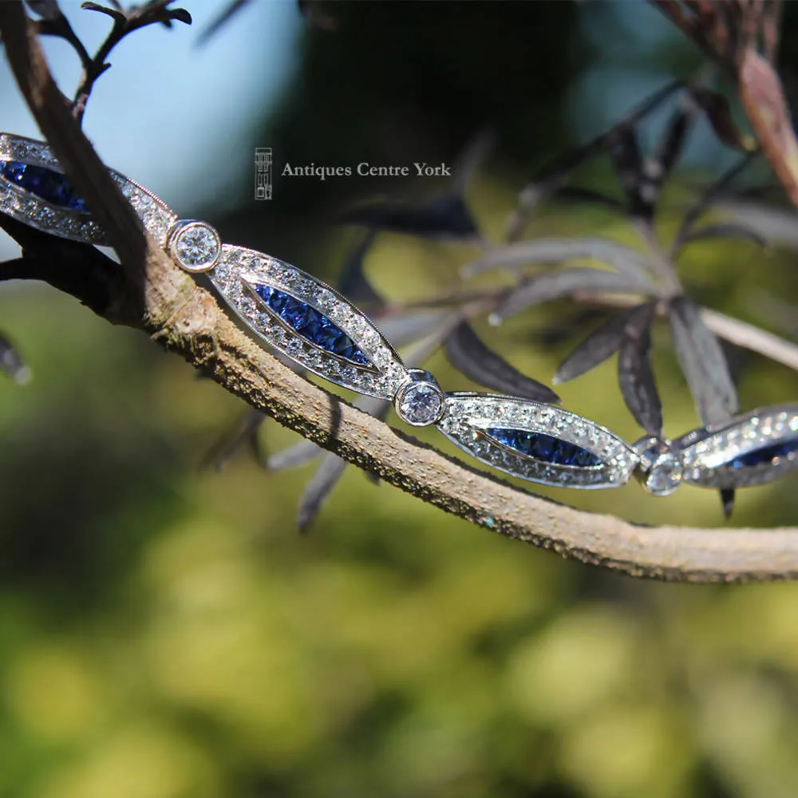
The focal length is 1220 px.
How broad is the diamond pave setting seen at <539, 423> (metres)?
0.006 m
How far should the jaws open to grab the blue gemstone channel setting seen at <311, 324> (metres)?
0.002 m
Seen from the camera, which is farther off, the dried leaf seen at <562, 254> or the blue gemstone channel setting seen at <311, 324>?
the dried leaf
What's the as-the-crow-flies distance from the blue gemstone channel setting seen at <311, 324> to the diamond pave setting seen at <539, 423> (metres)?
0.020 m
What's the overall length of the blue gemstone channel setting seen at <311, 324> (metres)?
0.010 m
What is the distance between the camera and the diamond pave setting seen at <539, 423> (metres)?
0.096 m
